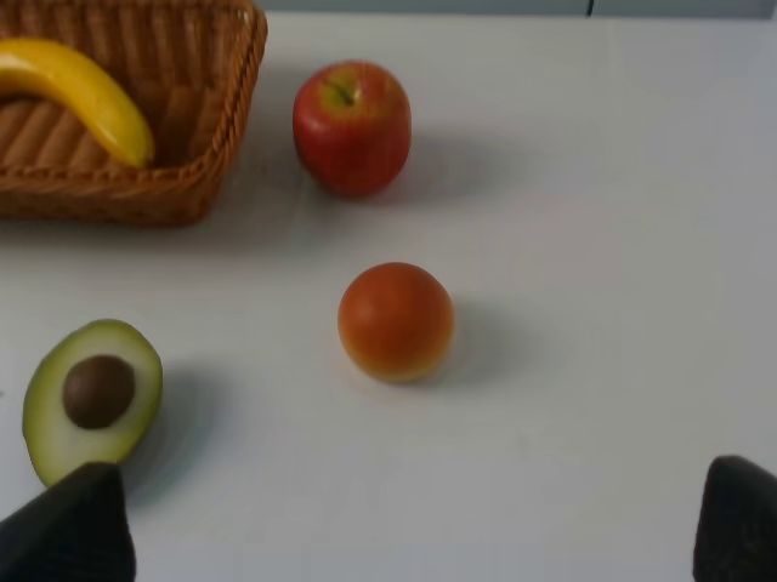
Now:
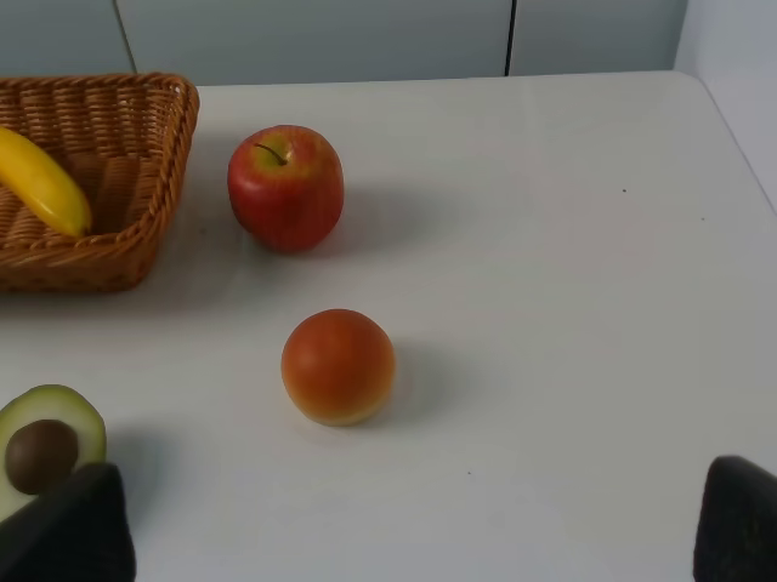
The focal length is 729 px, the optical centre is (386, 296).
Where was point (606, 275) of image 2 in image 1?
[686, 243]
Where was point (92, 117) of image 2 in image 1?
[158, 41]
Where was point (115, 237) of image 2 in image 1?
[178, 172]
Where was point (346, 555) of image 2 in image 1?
[393, 514]
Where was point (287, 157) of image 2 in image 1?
[354, 96]
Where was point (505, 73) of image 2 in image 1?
[588, 14]
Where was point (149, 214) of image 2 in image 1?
[213, 149]
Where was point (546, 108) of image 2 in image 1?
[635, 54]
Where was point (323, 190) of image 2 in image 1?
[391, 135]
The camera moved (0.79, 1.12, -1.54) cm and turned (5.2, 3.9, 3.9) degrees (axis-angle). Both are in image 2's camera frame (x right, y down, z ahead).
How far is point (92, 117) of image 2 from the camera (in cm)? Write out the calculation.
In image 1: (158, 41)
Lens distortion: small
Corrected for the turn = (158, 41) rotated by (-5.2, -3.9, -3.9) degrees = (94, 125)
Shift in y = 125 - 117 = 8 px, too small to triangulate
Depth by eye ≈ 56.0 cm
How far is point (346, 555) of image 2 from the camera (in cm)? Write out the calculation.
In image 1: (393, 514)
Lens distortion: small
Corrected for the turn = (393, 514) rotated by (-5.2, -3.9, -3.9) degrees = (360, 589)
Shift in y = 589 - 555 = 34 px
Pixels from centre = 589 - 296 = 293 px
Depth = (focal length × move down - pixels from centre × move ahead) / shift = (729 × 1.12 - 293 × (-1.54)) / 34 = (816.48 - (-451.22)) / 34 = 1267.7 / 34 = 37.3 cm
